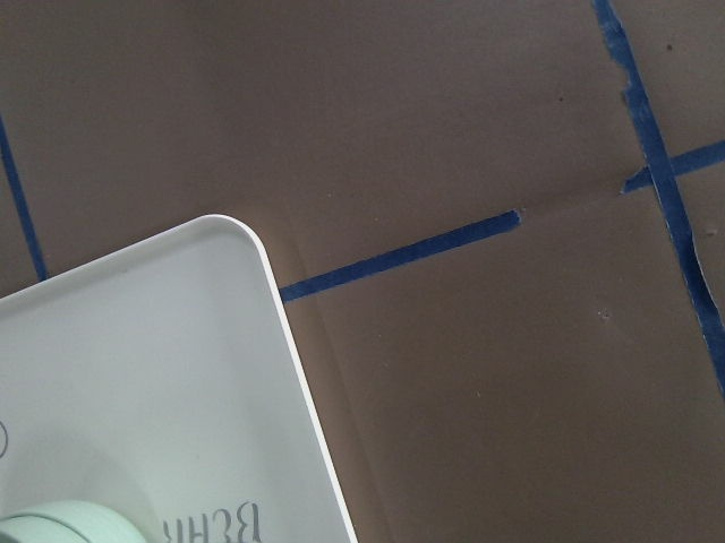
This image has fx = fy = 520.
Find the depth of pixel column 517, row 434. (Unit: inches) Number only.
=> 11.5
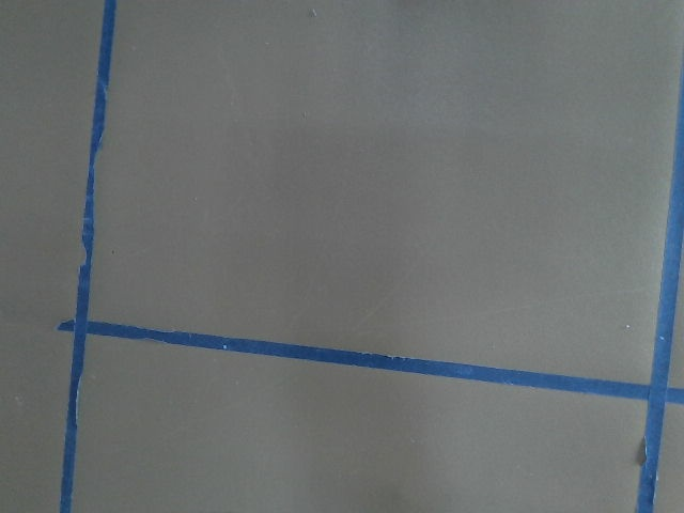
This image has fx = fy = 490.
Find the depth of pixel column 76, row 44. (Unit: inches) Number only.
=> 14.5
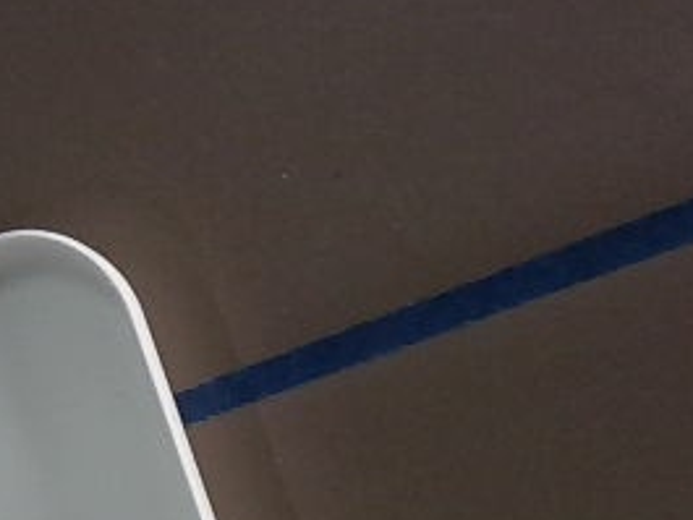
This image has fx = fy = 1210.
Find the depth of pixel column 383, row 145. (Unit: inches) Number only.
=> 12.4
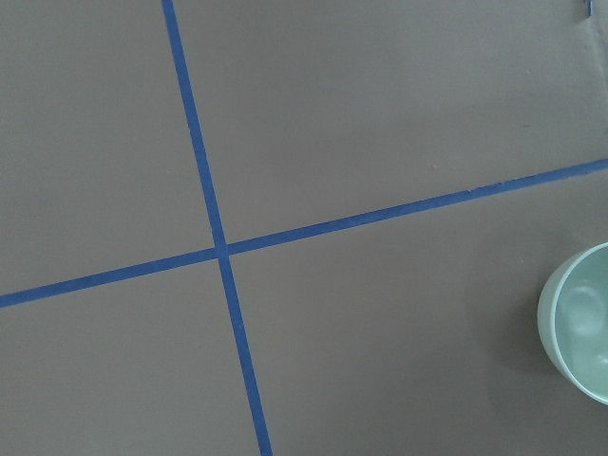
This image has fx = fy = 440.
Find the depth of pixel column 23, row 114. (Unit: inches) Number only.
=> 15.1
